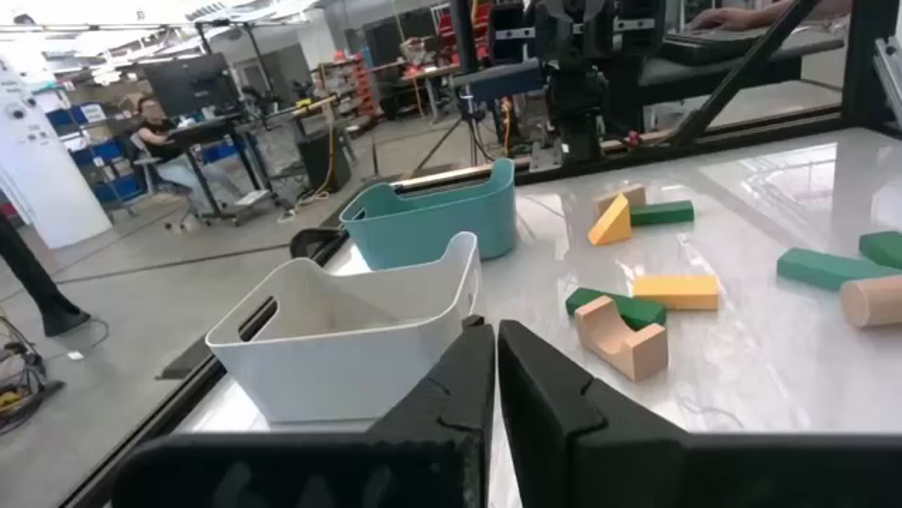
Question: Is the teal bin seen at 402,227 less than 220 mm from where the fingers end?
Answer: Nope

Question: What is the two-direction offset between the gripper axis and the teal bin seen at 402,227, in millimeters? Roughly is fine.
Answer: To center the teal bin seen at 402,227 on the tool axis, the gripper moves 74 mm left and 95 mm down.

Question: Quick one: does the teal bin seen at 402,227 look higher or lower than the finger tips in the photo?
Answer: In the photo, the teal bin seen at 402,227 appears higher than the finger tips.

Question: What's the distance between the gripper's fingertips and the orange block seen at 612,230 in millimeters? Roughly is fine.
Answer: The gap between the jaw tips and the orange block seen at 612,230 is about 383 mm.

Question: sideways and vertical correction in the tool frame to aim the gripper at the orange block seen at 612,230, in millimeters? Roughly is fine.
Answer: To line the gripper up with the orange block seen at 612,230 in its own frame, it should move 147 mm right and 76 mm down.

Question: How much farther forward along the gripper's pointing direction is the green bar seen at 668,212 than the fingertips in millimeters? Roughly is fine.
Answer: Along the tool axis, the green bar seen at 668,212 sits beyond the tool tip by 350 mm.

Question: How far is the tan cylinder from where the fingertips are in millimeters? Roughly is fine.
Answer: From the fingertips, the distance to the tan cylinder comes to 309 mm.

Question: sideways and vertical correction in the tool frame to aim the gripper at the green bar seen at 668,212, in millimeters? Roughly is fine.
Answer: Aligning the claw with the green bar seen at 668,212 in the tool frame takes 203 mm right and 57 mm down.

